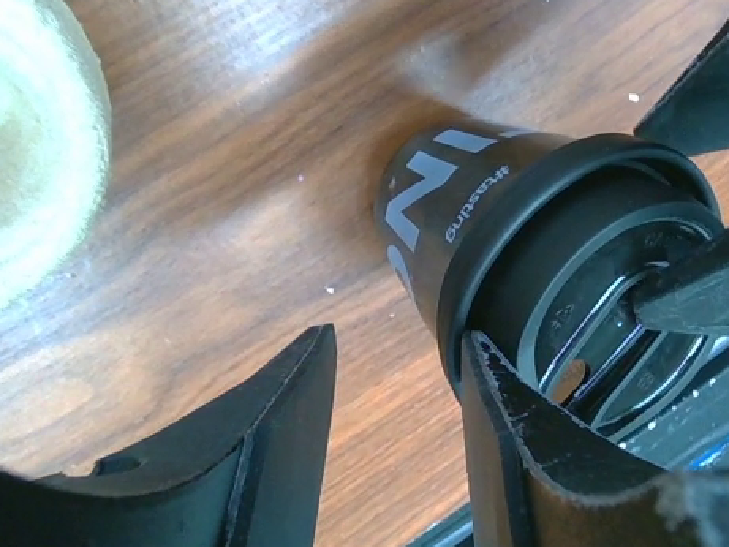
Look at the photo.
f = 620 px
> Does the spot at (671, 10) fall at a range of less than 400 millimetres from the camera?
Yes
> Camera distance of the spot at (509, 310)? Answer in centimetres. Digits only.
13.7
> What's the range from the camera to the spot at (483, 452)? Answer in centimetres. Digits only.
9.2
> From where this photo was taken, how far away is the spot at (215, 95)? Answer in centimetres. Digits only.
19.6
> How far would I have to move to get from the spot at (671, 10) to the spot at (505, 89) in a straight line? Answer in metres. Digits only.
0.083
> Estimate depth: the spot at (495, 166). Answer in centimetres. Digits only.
15.7
